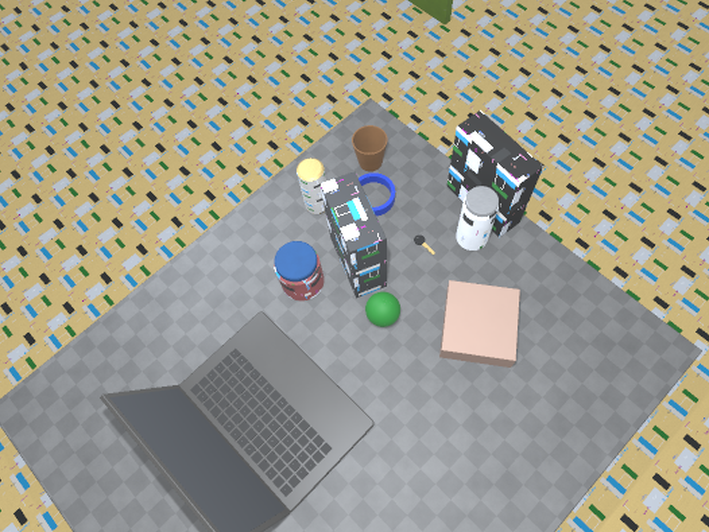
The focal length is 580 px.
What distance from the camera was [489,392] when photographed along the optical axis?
1039 millimetres

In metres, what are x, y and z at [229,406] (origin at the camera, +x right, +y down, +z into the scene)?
(-0.226, 0.255, 1.043)

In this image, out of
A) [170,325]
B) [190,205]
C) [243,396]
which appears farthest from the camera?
[190,205]

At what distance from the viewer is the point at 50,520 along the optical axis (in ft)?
6.00

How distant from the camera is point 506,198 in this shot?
41.50 inches

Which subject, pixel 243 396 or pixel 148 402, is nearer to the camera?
pixel 148 402

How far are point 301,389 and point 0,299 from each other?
5.477 ft

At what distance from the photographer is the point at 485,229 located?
1079 mm

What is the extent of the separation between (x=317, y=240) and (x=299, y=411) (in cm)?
35.3

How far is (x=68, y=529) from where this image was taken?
1.81 metres

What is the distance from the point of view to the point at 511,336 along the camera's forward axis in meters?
1.03

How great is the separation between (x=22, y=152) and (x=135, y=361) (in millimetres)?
1805

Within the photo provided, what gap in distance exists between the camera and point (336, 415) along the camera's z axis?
1025 mm

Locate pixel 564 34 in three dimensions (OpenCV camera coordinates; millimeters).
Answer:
(934, -1033, 2571)

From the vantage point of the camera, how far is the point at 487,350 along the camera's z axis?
1023 millimetres

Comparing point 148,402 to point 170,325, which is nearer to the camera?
point 148,402

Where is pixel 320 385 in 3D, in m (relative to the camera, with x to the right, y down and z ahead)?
(-0.063, 0.219, 1.049)

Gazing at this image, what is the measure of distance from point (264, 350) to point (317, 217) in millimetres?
306

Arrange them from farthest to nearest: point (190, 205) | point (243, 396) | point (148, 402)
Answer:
1. point (190, 205)
2. point (243, 396)
3. point (148, 402)

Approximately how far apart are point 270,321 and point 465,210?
1.391 feet

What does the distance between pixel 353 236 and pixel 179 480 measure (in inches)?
18.04

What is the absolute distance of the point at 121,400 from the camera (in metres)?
0.91
